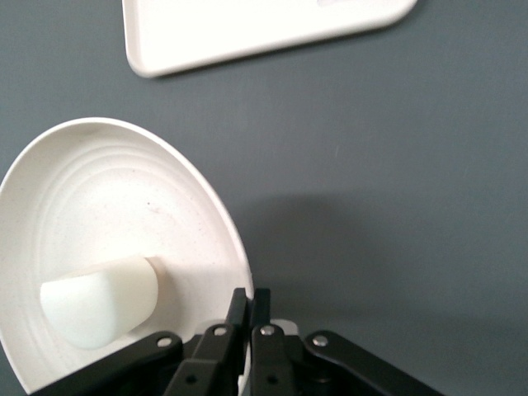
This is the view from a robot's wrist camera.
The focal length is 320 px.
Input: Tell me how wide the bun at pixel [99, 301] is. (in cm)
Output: 4 cm
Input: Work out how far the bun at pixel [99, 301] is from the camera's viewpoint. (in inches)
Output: 6 in
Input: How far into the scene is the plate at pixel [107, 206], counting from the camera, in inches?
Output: 8 in
